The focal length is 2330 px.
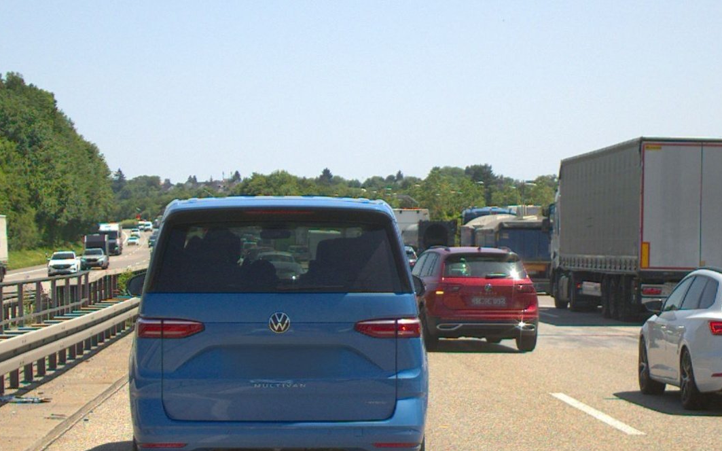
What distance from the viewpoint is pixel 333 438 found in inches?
546

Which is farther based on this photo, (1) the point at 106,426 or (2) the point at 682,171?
(2) the point at 682,171

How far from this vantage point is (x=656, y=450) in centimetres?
1833

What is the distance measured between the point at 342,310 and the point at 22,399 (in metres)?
9.24

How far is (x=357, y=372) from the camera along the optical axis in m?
14.0

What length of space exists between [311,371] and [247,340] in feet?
1.45

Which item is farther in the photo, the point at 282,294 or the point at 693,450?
the point at 693,450

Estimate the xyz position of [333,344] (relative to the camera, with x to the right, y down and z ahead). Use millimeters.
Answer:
(-166, 712, 13968)

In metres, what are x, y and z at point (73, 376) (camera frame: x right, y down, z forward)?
(-3.34, 1.74, 26.89)

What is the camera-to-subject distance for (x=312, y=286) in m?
14.0

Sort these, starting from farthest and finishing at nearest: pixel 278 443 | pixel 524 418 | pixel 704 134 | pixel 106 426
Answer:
pixel 704 134, pixel 524 418, pixel 106 426, pixel 278 443

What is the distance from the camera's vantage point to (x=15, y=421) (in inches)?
779

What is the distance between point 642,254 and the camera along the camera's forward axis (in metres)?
51.3

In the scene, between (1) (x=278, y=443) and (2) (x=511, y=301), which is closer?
(1) (x=278, y=443)

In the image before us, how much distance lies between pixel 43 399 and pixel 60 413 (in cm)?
164

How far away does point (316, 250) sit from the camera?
14059 millimetres

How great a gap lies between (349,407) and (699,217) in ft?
117

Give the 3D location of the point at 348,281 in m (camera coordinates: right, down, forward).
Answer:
(-0.08, 0.34, 14.15)

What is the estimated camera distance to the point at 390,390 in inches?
552

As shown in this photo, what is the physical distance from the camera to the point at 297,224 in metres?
14.1

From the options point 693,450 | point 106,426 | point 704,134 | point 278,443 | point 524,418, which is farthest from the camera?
point 704,134

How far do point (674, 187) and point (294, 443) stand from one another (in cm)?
3574

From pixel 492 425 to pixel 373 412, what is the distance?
703 centimetres
